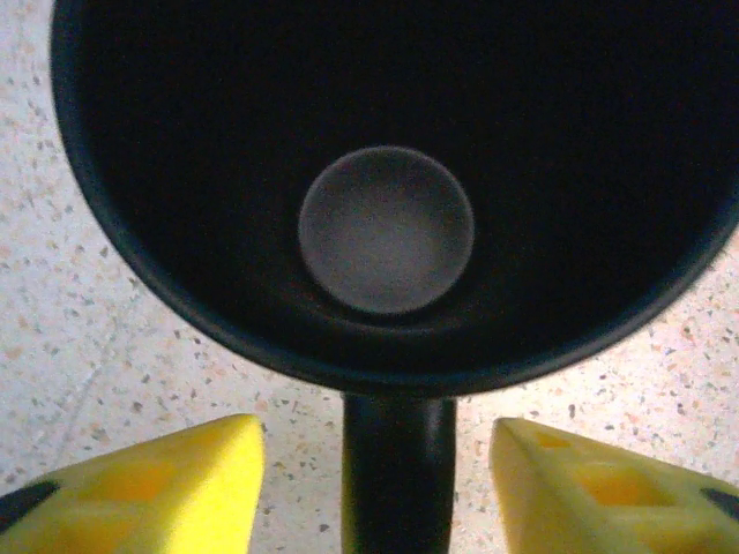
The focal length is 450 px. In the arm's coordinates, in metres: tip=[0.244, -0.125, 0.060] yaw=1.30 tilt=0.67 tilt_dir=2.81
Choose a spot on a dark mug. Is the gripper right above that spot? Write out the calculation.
Dark mug: at (417, 204)
Where the gripper would land: (369, 415)
Error right in the picture: about 0.015 m
Error up in the picture: about 0.066 m
Picture right, in the arm's axes = (cos(yaw), sin(yaw)) = (cos(1.30), sin(1.30)) = (0.267, 0.964)
Picture up, in the arm's axes = (-sin(yaw), cos(yaw)) = (-0.964, 0.267)
Move = error right * picture right + error up * picture up = 0.015 * (0.267, 0.964) + 0.066 * (-0.964, 0.267) = (-0.060, 0.032) m
Goal = tip + move = (0.244, -0.125) + (-0.060, 0.032) = (0.184, -0.093) m
Distance to move = sqrt((-0.060)^2 + 0.032^2) = 0.068 m
Lined up (within 0.02 m)? 0.068 >= 0.02, so no
